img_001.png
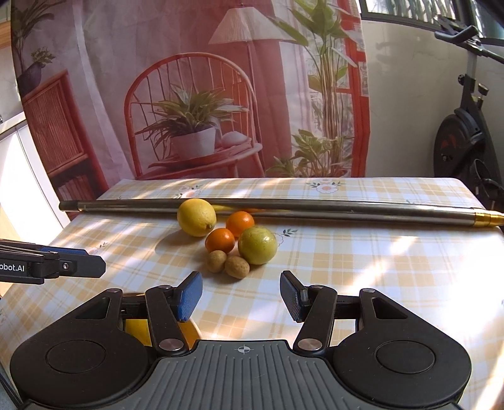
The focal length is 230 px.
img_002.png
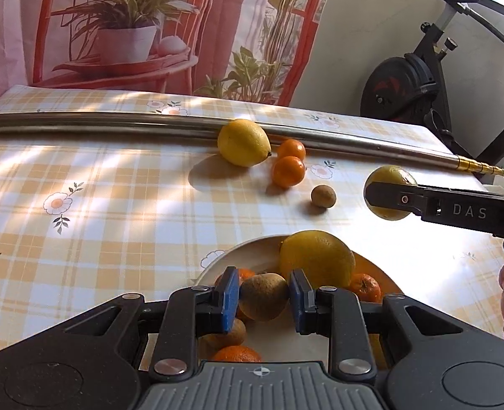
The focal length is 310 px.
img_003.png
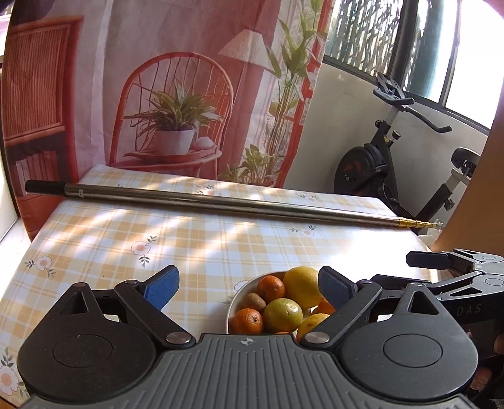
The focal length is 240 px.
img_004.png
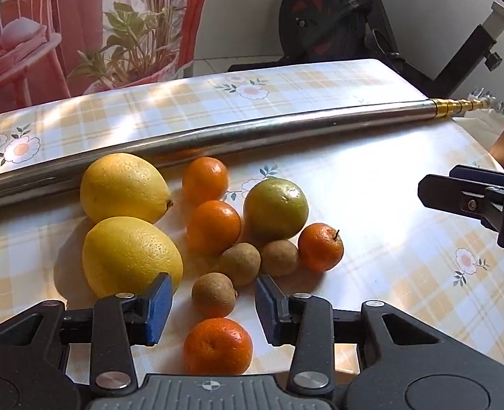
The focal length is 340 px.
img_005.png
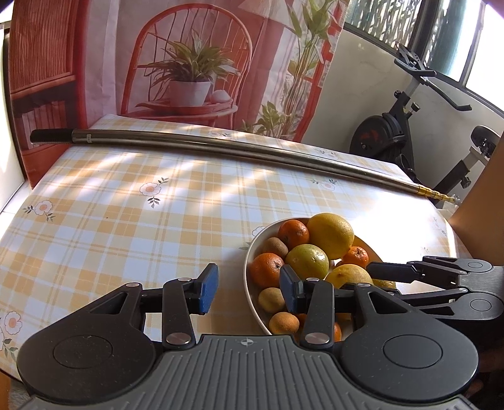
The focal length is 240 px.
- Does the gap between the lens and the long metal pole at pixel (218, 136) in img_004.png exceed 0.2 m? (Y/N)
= Y.
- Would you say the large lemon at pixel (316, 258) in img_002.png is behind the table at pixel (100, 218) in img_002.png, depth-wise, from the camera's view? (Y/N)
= N.
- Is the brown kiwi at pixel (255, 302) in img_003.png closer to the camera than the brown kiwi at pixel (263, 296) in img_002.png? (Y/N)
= N.
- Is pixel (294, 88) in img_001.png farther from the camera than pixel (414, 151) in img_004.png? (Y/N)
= Y.
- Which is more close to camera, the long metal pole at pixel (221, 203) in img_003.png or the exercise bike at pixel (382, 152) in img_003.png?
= long metal pole
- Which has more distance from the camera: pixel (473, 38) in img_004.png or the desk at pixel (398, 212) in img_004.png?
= pixel (473, 38) in img_004.png
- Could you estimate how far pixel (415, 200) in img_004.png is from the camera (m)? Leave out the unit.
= 0.326
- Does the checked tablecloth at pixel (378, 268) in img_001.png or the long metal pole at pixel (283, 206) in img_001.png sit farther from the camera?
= long metal pole
